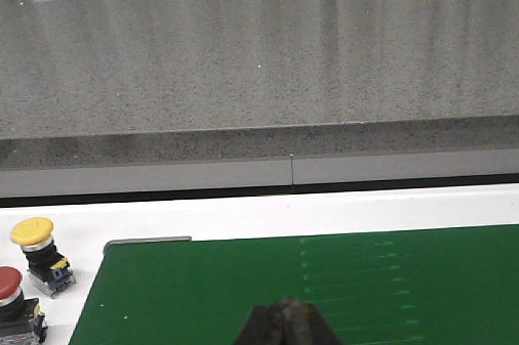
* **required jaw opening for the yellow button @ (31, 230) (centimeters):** 3.6
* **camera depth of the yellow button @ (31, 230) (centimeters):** 47.0
